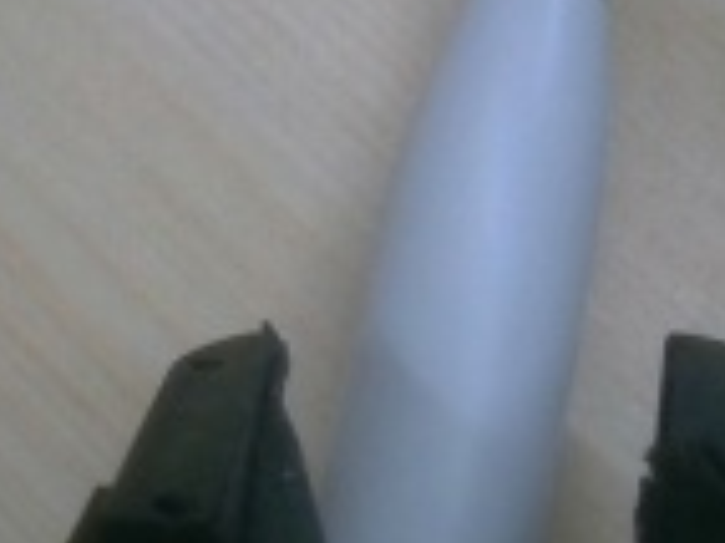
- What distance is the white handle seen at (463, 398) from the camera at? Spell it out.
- twelve centimetres
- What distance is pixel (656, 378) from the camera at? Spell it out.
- fourteen centimetres
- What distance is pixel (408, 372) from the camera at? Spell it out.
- twelve centimetres
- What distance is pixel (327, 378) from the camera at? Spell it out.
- fourteen centimetres
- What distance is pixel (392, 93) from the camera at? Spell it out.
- fifteen centimetres
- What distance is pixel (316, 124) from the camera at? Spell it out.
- fifteen centimetres
